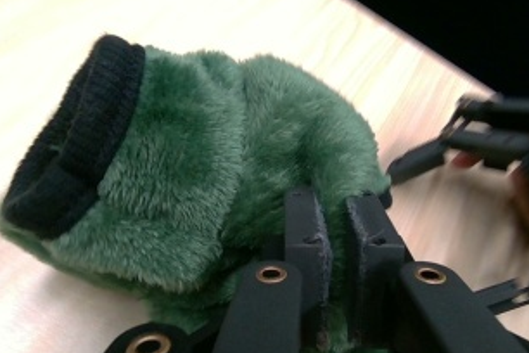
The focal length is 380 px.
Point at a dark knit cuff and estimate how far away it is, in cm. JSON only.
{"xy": [50, 198], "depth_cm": 9.0}
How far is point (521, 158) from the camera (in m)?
0.21
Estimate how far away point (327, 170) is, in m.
0.10
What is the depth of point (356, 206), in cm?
9.4
